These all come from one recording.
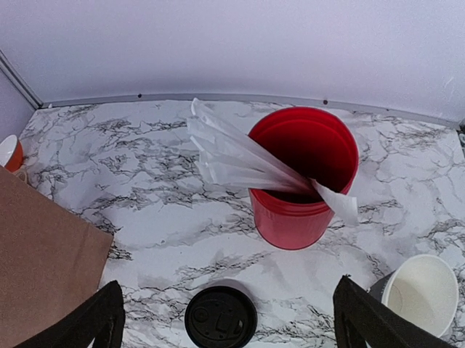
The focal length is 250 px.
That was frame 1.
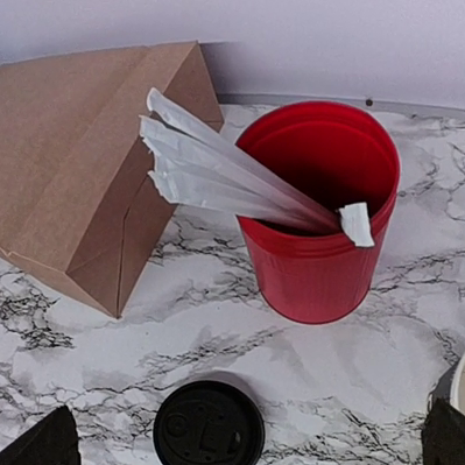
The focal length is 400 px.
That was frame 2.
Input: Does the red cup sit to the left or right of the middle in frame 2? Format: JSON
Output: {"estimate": "right"}
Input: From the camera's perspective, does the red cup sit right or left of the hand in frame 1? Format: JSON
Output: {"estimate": "right"}
